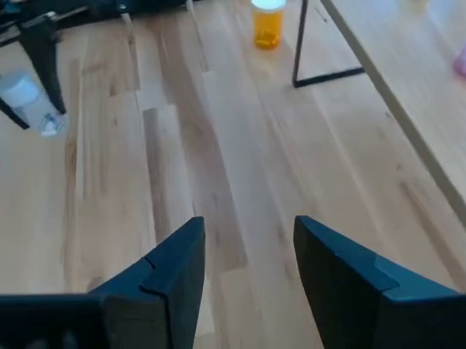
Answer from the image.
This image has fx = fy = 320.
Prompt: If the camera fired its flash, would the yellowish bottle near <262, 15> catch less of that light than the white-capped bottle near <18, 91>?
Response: Yes

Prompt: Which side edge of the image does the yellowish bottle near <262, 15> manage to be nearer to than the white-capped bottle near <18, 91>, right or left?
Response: Right

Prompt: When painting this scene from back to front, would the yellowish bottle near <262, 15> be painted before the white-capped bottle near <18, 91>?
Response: Yes

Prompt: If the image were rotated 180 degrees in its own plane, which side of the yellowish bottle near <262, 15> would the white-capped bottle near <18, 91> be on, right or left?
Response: Right

